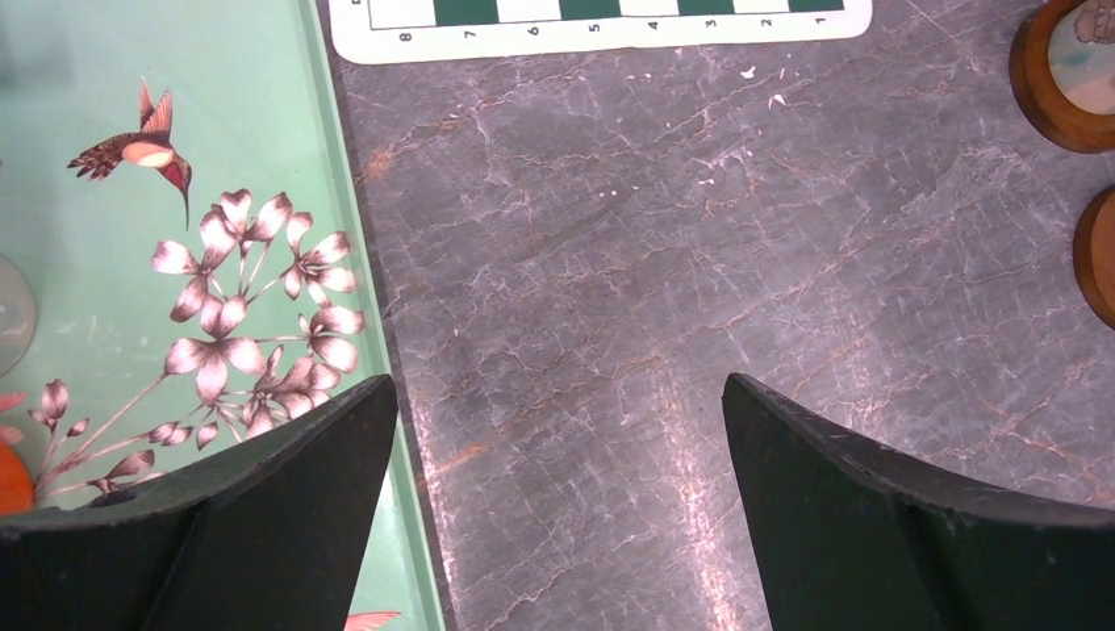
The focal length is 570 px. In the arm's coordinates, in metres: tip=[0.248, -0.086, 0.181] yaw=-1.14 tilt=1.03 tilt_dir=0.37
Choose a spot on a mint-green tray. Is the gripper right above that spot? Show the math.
Mint-green tray: pixel (234, 55)
Going straight down, the gripper lands at: (528, 394)
Offset right in the image: about -0.164 m
Offset up in the image: about 0.183 m
Image right, in the arm's axes = (cos(yaw), sin(yaw)) = (cos(-1.14), sin(-1.14)) = (0.418, -0.909)
Image up, in the arm's axes = (-sin(yaw), cos(yaw)) = (0.909, 0.418)
Move = offset right * image right + offset up * image up = -0.164 * (0.418, -0.909) + 0.183 * (0.909, 0.418) = (0.098, 0.226) m
Goal = tip + move = (0.248, -0.086) + (0.098, 0.226) = (0.346, 0.140) m
Length of the move = sqrt(0.098^2 + 0.226^2) = 0.246 m
Lined up (within 0.02 m)? 0.246 >= 0.02, so no
